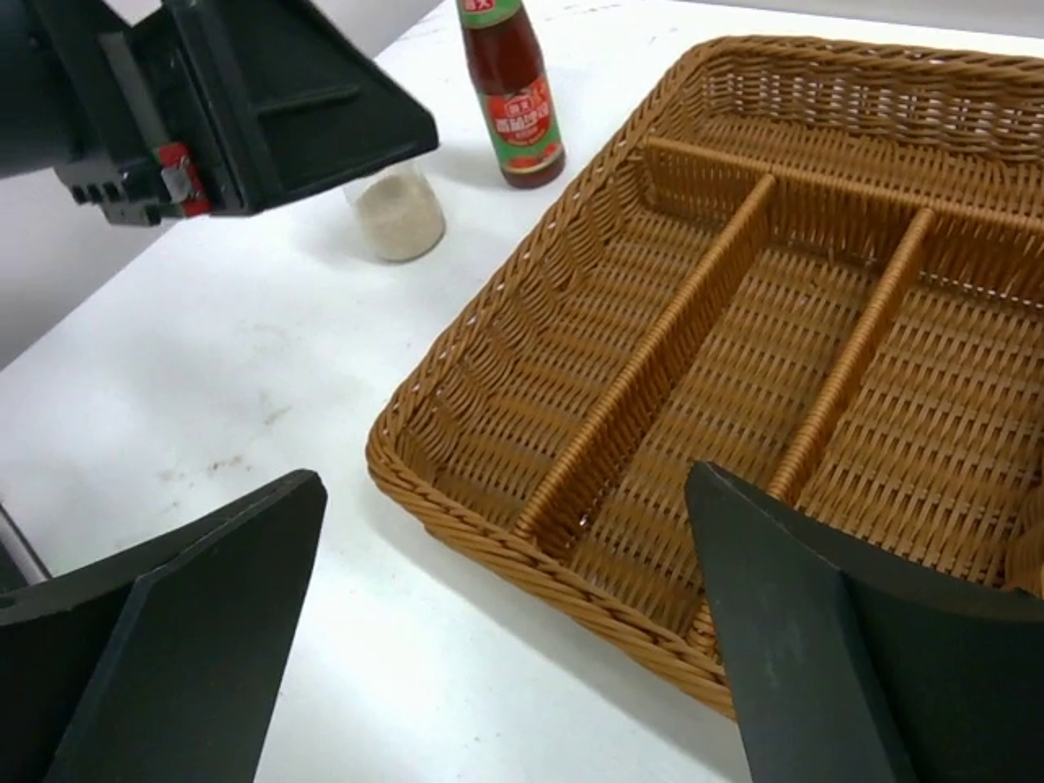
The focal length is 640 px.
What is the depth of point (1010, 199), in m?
0.37
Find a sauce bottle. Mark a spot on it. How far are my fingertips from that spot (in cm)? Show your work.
Where the fingertips would meet: pixel (503, 480), depth ≈ 14.9 cm
Sauce bottle: pixel (506, 57), depth ≈ 42.0 cm
Ahead = object depth − fingertip depth = 42.0 − 14.9 = 27.1 cm
Right of the fingertips ≈ -0.7 cm
Down from the fingertips ≈ -24.3 cm
Straight-line distance = √(ahead² + right² + down²) = √(27.1² + (-0.7)² + (-24.3)²) = 36.4 cm
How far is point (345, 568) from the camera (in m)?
0.36
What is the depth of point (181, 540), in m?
0.10
